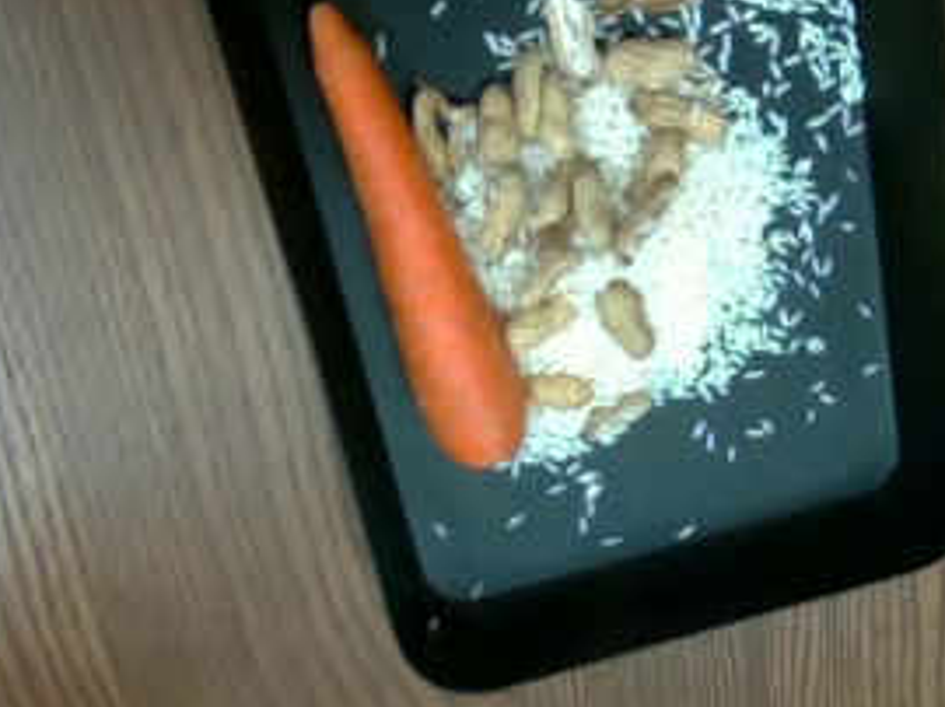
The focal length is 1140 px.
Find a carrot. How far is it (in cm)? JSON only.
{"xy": [463, 372], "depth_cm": 32.4}
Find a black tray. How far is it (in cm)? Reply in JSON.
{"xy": [813, 512], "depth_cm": 39.2}
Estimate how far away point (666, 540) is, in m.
0.38
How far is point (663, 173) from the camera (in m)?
0.33
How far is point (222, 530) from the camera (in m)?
0.35
